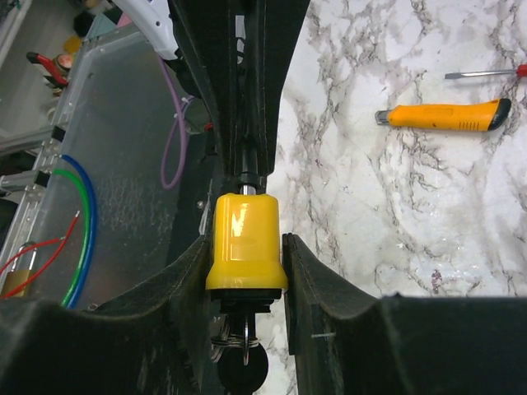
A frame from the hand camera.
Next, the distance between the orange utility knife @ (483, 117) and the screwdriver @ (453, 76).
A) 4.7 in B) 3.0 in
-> B
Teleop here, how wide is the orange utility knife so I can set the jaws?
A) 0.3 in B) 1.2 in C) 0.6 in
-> B
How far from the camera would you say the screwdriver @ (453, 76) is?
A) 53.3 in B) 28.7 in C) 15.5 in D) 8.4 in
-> C
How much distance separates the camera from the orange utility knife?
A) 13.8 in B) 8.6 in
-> A
